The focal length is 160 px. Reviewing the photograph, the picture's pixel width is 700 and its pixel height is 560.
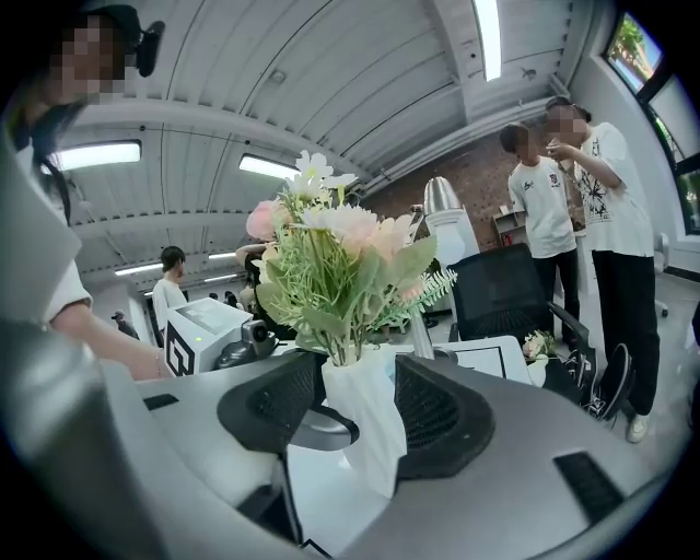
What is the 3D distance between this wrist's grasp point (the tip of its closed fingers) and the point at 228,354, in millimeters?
102

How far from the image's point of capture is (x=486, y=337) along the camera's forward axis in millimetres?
705

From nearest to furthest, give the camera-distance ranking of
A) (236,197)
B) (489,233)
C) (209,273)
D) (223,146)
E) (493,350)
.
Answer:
(493,350)
(223,146)
(489,233)
(236,197)
(209,273)

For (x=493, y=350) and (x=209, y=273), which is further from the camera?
(x=209, y=273)

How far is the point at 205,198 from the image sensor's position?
1.93m

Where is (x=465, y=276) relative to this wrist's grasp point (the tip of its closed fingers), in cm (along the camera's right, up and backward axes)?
(64.1, 4.3, -71.6)

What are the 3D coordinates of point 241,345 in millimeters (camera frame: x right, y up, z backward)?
(-105, -67, -133)

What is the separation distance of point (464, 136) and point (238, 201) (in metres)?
3.71

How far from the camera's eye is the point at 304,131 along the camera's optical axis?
62.47 inches

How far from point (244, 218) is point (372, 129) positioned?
109.96 inches

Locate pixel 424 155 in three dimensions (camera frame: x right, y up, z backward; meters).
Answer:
(1.101, 1.792, -2.074)

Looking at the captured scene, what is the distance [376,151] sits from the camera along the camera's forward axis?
231.3cm

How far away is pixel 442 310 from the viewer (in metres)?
2.47

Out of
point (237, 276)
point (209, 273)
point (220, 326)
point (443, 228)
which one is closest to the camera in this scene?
point (220, 326)

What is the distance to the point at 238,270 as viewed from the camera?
15.536ft

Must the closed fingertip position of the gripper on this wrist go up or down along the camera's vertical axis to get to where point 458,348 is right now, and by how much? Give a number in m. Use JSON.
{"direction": "down", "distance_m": 0.153}

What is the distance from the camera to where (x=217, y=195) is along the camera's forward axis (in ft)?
6.60

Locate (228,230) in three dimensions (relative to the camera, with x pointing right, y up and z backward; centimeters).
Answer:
(-276.9, 98.6, -313.7)

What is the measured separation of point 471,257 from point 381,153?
248.0cm

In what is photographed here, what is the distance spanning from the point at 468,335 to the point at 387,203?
8.769 ft

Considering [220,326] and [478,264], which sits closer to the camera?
[220,326]

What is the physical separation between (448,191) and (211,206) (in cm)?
333.7

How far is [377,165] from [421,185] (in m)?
0.89

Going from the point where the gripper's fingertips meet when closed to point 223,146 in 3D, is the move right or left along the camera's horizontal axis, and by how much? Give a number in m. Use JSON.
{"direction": "left", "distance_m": 1.437}

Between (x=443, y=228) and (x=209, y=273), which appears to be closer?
(x=443, y=228)

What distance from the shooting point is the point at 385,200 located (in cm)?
288.3

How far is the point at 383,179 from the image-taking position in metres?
2.56
